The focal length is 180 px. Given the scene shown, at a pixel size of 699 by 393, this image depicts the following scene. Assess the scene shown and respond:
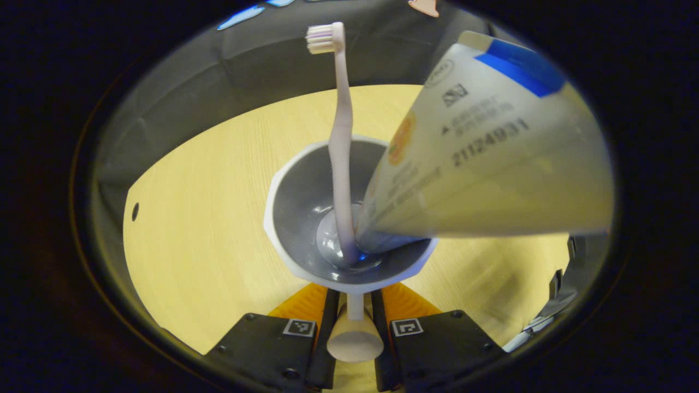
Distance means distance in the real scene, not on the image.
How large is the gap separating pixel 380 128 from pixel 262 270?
294mm

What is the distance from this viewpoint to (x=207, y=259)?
16.3cm

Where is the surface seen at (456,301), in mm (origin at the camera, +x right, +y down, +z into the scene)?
(136, 145, 155)

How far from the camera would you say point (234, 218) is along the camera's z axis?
19.0cm

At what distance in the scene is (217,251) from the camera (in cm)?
16.9

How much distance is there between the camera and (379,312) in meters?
0.076

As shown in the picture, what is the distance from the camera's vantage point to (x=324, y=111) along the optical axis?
29.5 centimetres

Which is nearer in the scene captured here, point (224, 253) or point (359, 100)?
point (224, 253)

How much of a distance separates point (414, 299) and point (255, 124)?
37.9 centimetres

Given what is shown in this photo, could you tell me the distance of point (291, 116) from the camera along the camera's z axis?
28.8 cm

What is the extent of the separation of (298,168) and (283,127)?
24.1cm

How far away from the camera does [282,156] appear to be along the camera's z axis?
0.236m

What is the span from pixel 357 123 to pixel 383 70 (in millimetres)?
324

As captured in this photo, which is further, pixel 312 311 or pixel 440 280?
pixel 440 280

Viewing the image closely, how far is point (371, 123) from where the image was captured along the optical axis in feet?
0.908

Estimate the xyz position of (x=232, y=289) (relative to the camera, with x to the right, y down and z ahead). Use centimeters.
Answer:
(-14.1, 12.2, 15.0)

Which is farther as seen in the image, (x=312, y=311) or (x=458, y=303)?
(x=458, y=303)

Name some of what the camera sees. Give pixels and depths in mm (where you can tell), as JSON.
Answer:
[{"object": "pale pink toothbrush", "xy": [341, 147], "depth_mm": 88}, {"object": "white faceted plastic cup", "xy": [306, 191]}, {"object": "pale wooden worktop", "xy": [207, 218], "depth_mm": 188}]
